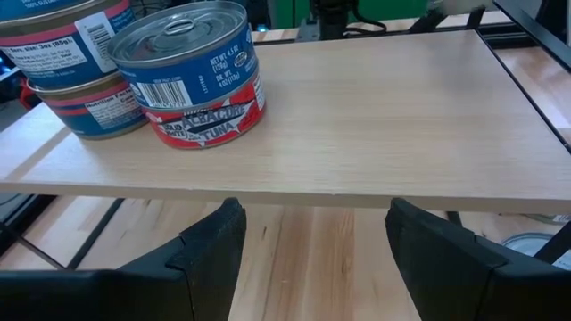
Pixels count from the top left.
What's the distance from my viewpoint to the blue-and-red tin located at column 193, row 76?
Roughly 153 millimetres.

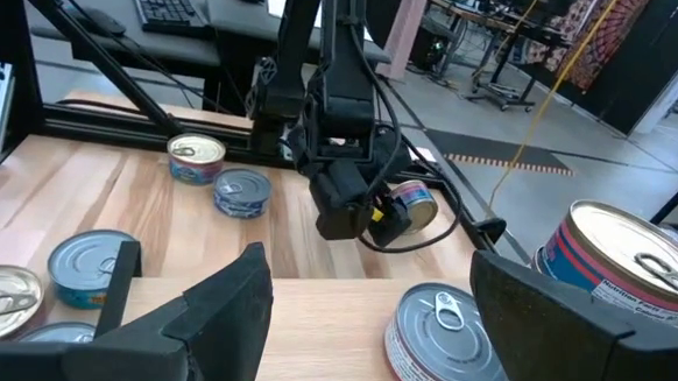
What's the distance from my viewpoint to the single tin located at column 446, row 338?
Roughly 255 millimetres.

